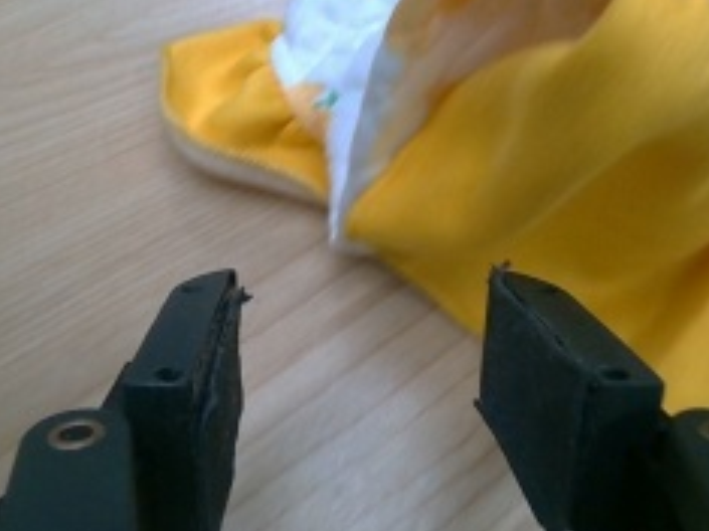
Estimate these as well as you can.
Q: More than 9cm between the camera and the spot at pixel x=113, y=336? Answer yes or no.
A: yes
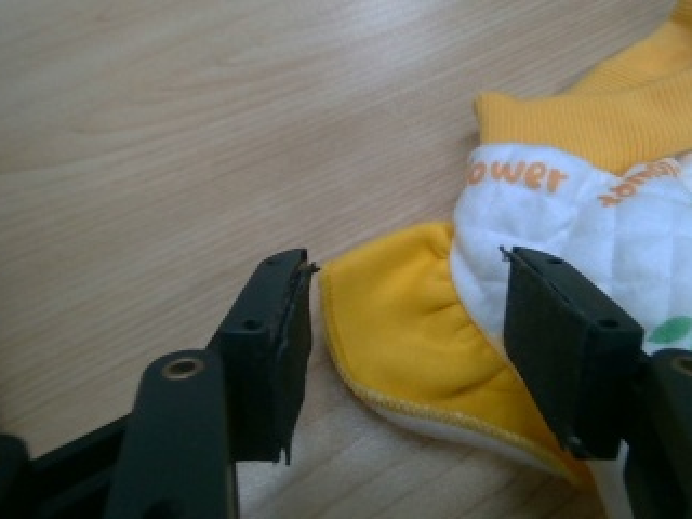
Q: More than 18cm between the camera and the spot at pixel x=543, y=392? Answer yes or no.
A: no
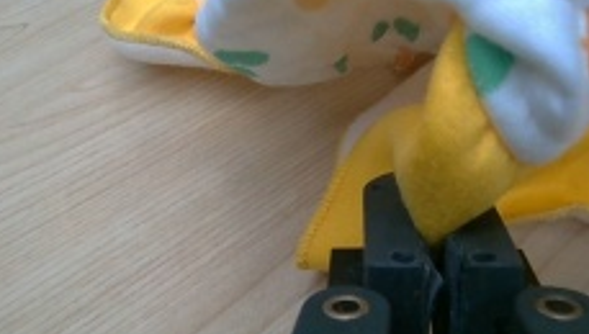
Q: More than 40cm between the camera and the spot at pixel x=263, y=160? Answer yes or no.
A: no
